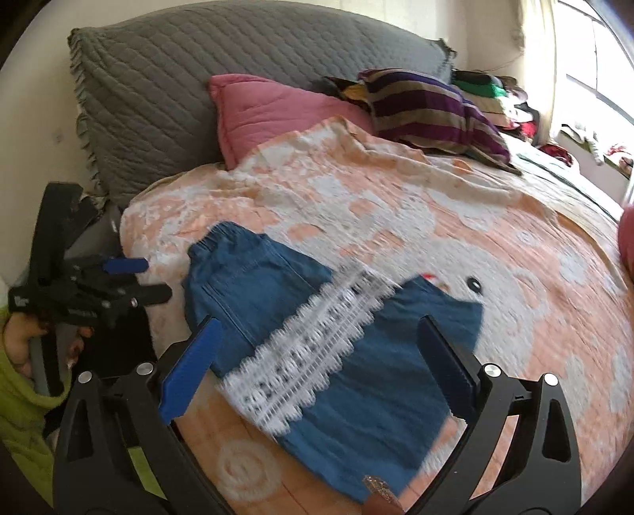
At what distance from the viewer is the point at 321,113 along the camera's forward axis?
2.060 feet

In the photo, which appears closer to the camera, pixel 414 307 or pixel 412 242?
pixel 414 307

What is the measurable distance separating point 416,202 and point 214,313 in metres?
0.415

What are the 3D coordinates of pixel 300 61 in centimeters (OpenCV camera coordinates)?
(-5.4, -68.0, 66.9)

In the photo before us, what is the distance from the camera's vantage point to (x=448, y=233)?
0.381m

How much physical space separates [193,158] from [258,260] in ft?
1.680

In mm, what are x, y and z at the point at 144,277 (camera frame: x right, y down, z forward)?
(-262, 38, 305)

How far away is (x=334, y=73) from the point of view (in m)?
0.766

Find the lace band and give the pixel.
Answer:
(313, 349)

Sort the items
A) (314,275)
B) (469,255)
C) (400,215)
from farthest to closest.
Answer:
(400,215)
(469,255)
(314,275)

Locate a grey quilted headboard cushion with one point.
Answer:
(231, 46)

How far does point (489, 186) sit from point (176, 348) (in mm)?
647

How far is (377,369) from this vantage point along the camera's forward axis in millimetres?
195

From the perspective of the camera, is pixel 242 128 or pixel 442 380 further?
pixel 242 128

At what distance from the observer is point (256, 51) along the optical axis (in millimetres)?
568

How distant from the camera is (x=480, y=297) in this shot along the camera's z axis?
0.275m

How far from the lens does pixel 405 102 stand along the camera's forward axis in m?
0.585

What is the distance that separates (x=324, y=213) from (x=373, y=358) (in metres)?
0.285

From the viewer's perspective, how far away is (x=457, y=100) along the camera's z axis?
589mm
